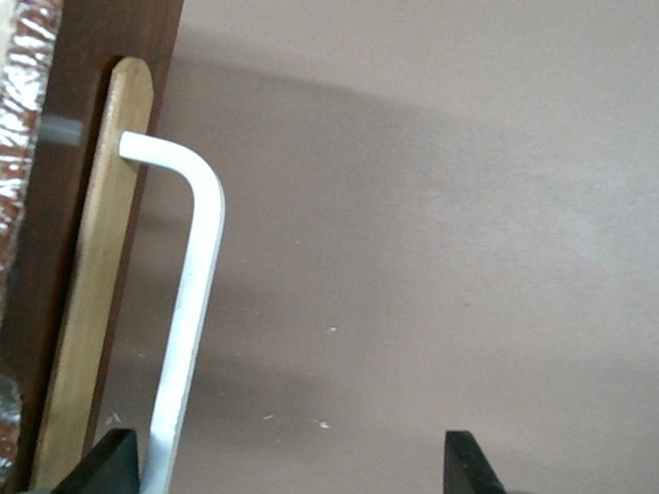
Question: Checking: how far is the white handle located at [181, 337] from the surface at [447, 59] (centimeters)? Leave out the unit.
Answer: 22.6

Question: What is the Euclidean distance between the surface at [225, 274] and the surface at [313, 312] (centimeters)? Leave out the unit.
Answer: 5.4

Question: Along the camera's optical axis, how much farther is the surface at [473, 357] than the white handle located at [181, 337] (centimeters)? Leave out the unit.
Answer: 15.1

